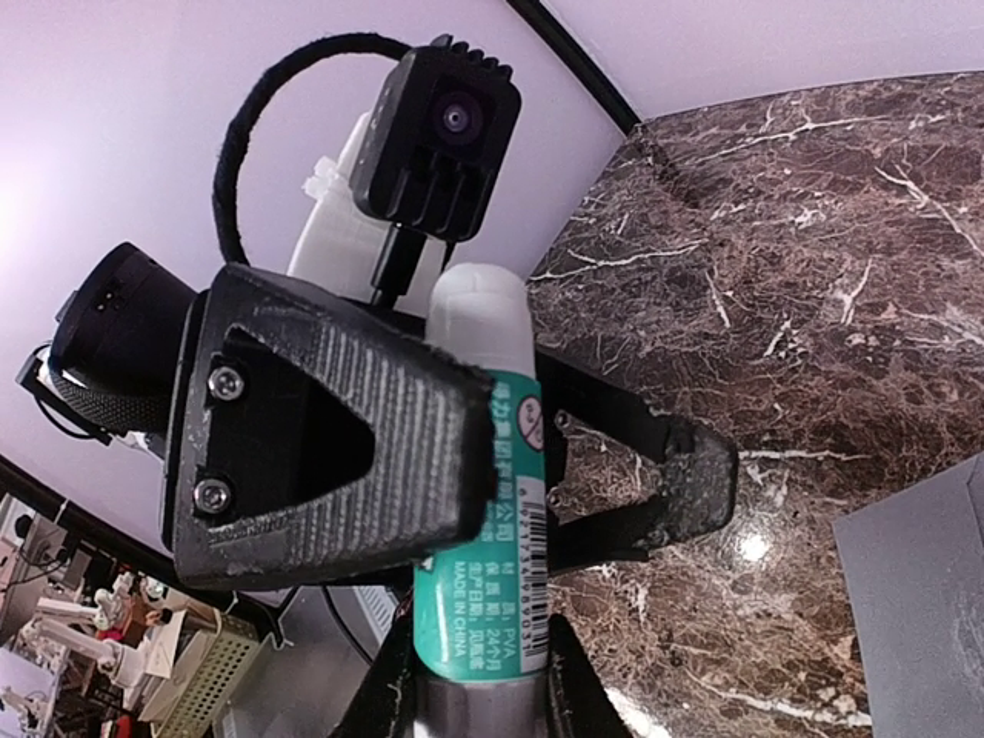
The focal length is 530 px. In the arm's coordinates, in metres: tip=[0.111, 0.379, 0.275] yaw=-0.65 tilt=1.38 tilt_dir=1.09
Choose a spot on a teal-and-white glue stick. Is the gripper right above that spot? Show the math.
Teal-and-white glue stick: at (480, 591)
Spot straight below the gripper: (479, 637)
Error right in the image ≈ 0.019 m
Error up in the image ≈ -0.003 m
Image right, in the arm's axes = (cos(yaw), sin(yaw)) = (cos(-0.65), sin(-0.65)) = (0.796, -0.605)
Image up, in the arm's axes = (-sin(yaw), cos(yaw)) = (0.605, 0.796)
Move = error right · image right + error up · image up = 0.019 · (0.796, -0.605) + (-0.003) · (0.605, 0.796) = (0.013, -0.014) m
Goal = tip + move = (0.111, 0.379) + (0.013, -0.014) = (0.124, 0.365) m
Length of the move = √(0.013² + (-0.014)²) = 0.019 m
Lined up (within 0.02 m)? 0.019 < 0.02, so yes
